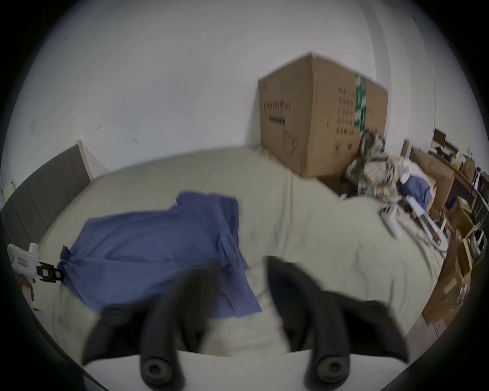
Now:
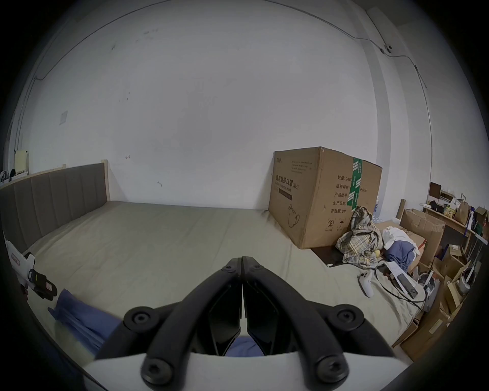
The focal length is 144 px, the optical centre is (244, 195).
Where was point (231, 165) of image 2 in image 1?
[210, 101]
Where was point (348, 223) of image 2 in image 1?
[357, 149]
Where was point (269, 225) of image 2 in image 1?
[262, 158]
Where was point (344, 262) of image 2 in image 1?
[359, 193]
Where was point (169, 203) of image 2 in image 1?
[151, 160]
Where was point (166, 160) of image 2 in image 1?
[137, 114]
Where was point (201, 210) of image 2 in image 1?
[184, 157]
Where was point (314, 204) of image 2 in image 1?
[315, 121]
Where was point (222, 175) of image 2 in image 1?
[201, 114]
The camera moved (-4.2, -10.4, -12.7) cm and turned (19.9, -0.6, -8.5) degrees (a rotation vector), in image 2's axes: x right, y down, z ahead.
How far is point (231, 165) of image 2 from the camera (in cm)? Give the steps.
Same point in image 1: (210, 101)
Lens distortion: too large to triangulate
Depth ~ 111.7 cm
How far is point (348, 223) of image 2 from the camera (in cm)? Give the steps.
Same point in image 1: (357, 149)
Lens distortion: too large to triangulate
Depth ~ 66.7 cm
